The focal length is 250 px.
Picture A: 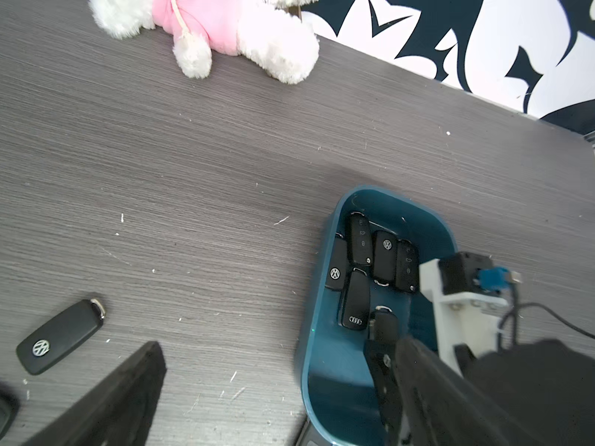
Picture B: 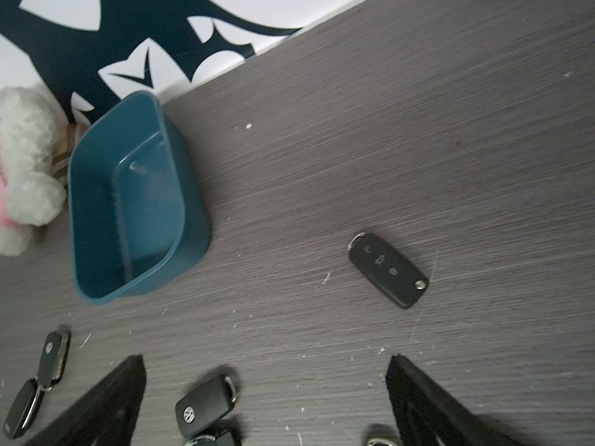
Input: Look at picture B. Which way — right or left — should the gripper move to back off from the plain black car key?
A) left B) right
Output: B)
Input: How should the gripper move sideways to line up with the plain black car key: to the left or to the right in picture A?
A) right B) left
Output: B)
